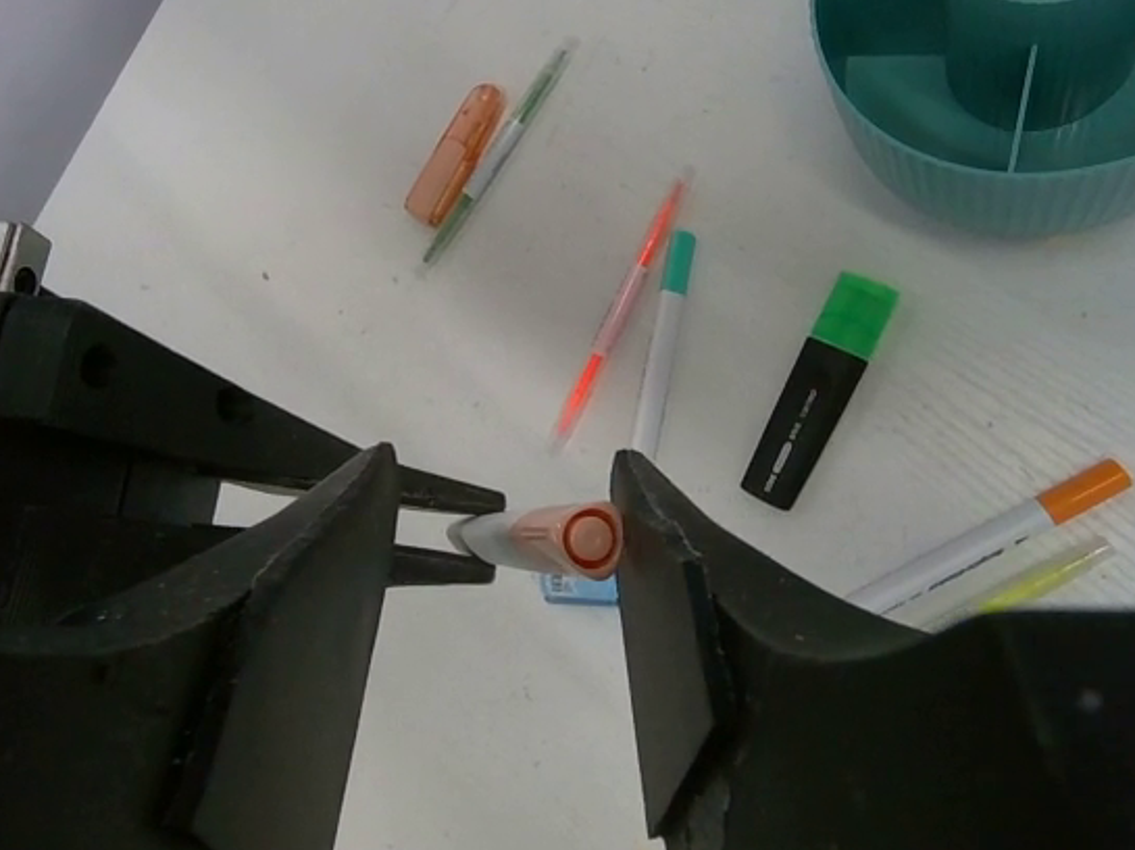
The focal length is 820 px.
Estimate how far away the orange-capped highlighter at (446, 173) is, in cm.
45.8
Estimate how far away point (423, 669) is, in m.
0.434
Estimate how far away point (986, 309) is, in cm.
33.4
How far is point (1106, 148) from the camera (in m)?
0.303
